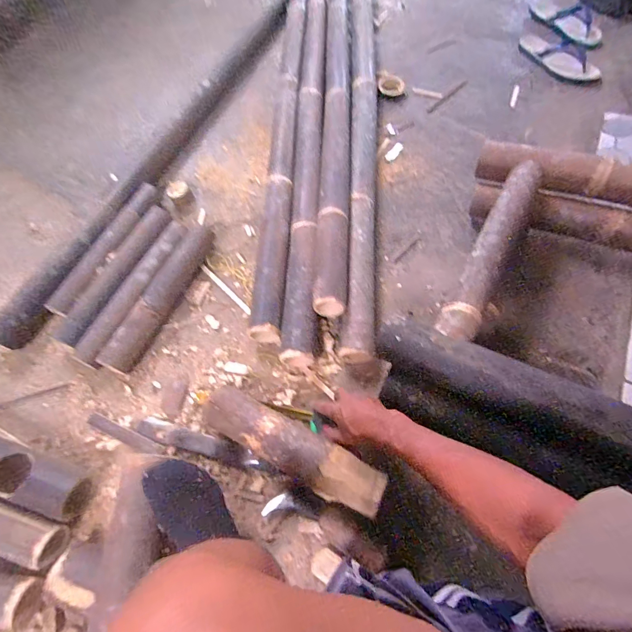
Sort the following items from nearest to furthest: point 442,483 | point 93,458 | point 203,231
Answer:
point 442,483 → point 93,458 → point 203,231

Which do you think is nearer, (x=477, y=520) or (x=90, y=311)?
(x=477, y=520)

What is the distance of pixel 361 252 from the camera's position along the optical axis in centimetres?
79.2

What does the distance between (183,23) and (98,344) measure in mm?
1239

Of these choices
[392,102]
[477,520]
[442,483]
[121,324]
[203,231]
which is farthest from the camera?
[392,102]

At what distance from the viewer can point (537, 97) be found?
1063 millimetres

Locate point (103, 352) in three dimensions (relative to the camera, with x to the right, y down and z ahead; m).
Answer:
(-0.408, 0.069, 0.694)

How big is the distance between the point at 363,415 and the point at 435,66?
3.764 ft

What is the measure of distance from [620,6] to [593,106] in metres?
0.543

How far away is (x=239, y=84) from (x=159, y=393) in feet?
3.253

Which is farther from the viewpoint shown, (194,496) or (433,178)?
(433,178)

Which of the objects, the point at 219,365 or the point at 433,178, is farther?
the point at 433,178

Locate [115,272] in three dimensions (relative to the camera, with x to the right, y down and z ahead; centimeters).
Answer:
(-43.1, -9.3, 77.8)

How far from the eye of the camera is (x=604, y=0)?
4.061 feet

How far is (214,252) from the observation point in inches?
33.88

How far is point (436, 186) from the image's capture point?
0.951m

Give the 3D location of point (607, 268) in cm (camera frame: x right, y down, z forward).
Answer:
(62.8, -10.2, 78.0)

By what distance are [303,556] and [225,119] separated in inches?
44.60

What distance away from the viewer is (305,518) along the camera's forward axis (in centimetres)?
60.7

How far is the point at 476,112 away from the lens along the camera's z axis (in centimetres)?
107.7

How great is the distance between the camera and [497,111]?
3.504ft

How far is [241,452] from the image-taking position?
2.126 feet

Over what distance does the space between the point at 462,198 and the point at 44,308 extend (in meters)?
0.992
